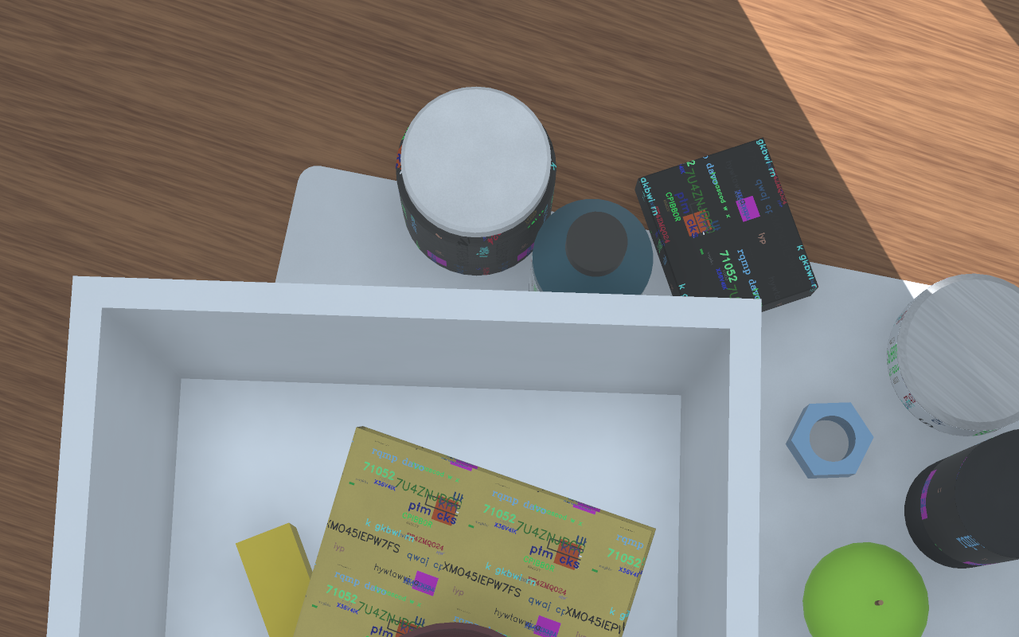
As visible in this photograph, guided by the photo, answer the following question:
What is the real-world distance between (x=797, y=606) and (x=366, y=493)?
24.7 cm

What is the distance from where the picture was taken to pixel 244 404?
104.3cm

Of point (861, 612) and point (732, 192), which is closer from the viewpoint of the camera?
point (861, 612)

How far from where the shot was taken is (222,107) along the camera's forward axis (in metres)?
1.08

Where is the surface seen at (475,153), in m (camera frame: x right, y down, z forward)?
(-0.017, -0.083, 0.967)

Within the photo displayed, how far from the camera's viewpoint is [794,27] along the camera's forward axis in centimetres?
108.8

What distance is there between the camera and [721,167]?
104.3 centimetres

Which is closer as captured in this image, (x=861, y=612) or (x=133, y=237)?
(x=861, y=612)

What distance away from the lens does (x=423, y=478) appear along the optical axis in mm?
950

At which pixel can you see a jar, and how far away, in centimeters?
[475, 180], 96.5 centimeters

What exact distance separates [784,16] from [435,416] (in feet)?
0.99

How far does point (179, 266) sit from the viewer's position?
41.76 inches

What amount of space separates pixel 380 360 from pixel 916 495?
0.967ft

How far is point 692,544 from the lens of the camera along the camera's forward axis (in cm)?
96.2

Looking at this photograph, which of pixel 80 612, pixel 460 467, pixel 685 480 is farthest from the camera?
pixel 685 480

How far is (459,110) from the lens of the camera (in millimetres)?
971

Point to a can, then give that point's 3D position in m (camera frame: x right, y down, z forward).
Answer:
[959,355], at (0.239, 0.020, 1.020)

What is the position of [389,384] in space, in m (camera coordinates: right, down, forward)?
(-0.065, 0.036, 1.044)

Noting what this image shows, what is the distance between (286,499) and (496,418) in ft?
0.40
